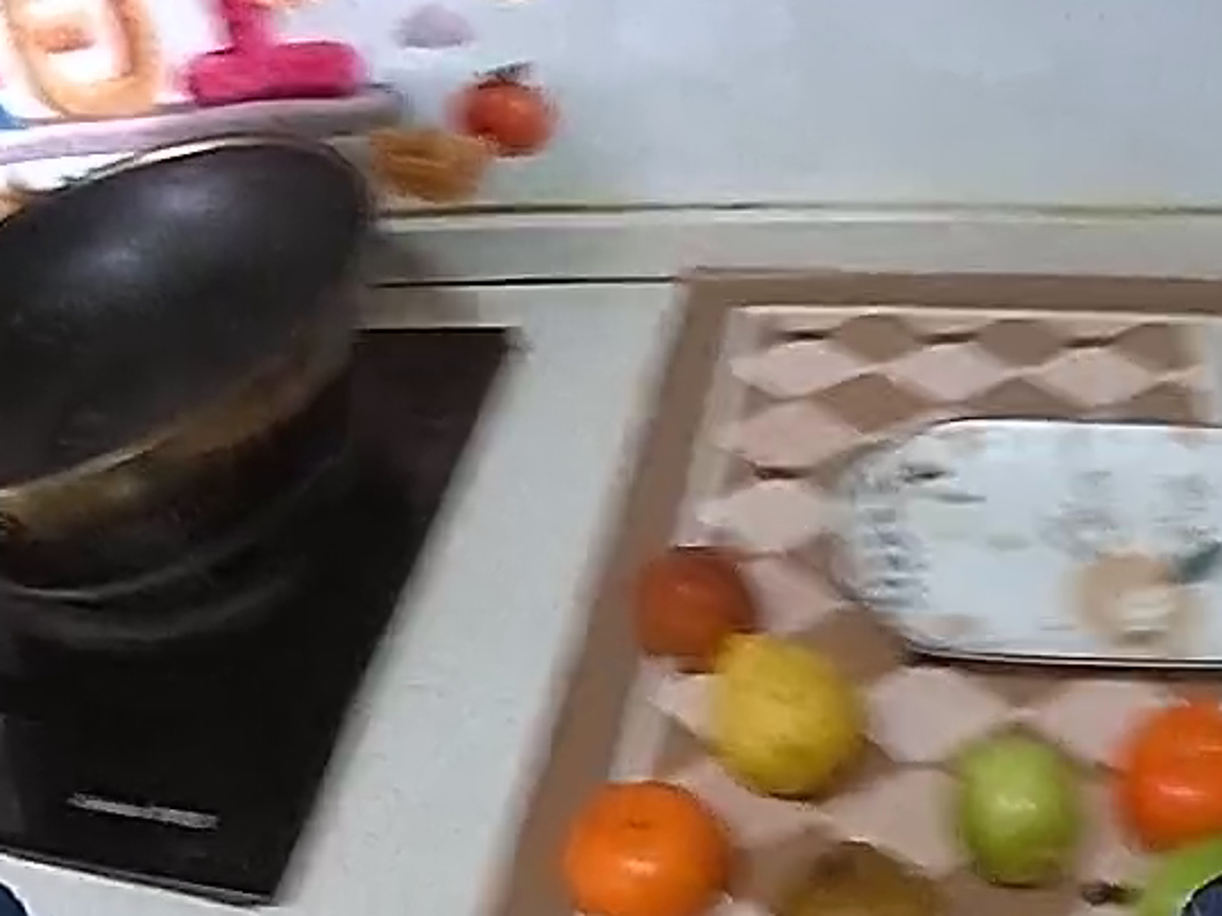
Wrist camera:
Q: how far away is the lemon at column 783, row 706 from the camera in this shot
Answer in a sentence.
A: The camera is separated from the lemon at column 783, row 706 by 528 mm.
Q: Tell me if the lemon at column 783, row 706 is wider than 100 mm.
A: no
